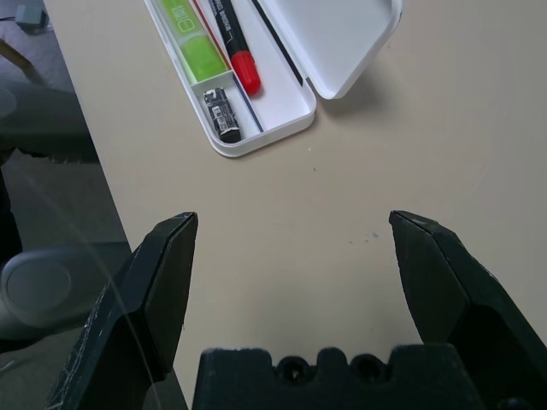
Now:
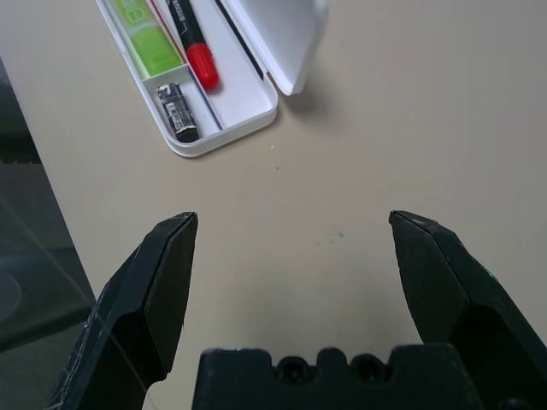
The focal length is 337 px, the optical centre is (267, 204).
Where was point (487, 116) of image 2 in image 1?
[527, 121]
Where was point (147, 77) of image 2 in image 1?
[195, 82]
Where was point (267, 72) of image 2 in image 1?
[307, 77]
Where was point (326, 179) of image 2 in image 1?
[361, 181]
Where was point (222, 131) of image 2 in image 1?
[263, 133]
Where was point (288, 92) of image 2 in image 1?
[327, 97]
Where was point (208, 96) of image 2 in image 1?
[251, 100]
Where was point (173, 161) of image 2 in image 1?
[216, 162]
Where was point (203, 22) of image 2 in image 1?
[247, 31]
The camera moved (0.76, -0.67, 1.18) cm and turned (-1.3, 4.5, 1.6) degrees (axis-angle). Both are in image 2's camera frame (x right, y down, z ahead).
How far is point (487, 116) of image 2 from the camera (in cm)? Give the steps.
Same point in image 1: (527, 121)
Lens distortion: small
With the camera's turn undone = (527, 121) rotated by (1.3, -4.5, -1.6) degrees = (486, 111)
Disparity in y = 111 - 116 = -5 px, too small to triangulate
Estimated depth ≈ 27.3 cm
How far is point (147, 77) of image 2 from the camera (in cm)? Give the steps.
Same point in image 1: (195, 82)
Lens distortion: small
With the camera's turn undone = (195, 82) rotated by (1.3, -4.5, -1.6) degrees = (162, 73)
Disparity in x = 162 - 147 = 15 px
Pixels from centre = 162 - 267 = -105 px
Depth = (focal length × move right - pixels from centre × move ahead) / disparity = (337 × 0.76 - (-105) × 1.18) / 15 = (256.12 - (-123.9)) / 15 = 380.02 / 15 = 25.3 cm
